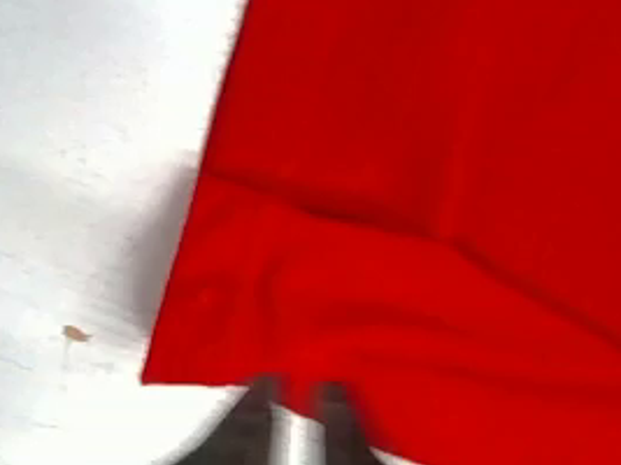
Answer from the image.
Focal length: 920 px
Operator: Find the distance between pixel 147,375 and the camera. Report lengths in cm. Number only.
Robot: 25.5
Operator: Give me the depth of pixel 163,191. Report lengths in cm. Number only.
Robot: 24.2
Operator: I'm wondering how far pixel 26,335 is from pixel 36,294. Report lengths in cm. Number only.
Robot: 1.2
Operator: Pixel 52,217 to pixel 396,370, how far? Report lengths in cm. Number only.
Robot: 10.5
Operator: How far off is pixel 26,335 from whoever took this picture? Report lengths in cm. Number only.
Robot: 24.7
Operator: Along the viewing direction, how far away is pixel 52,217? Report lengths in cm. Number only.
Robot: 23.9
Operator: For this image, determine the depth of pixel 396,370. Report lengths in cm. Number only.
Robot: 26.4
